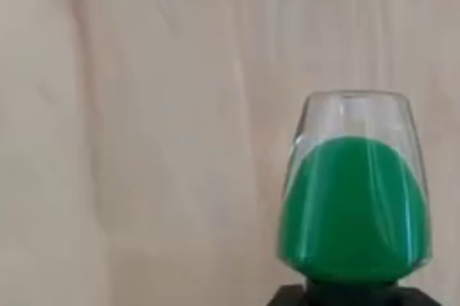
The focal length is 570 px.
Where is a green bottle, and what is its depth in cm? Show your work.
Position in the image: (354, 217)
Opposite edges: (354, 91), (354, 282)
Span in the image = 282 - 91 = 191 px
Real span ≈ 3.2 cm
Depth = focal length × real span / span in the image = 570 × 3.2 / 191 = 9.5 cm
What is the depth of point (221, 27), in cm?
17.4
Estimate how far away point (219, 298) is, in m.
0.162
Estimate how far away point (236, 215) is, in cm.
16.6
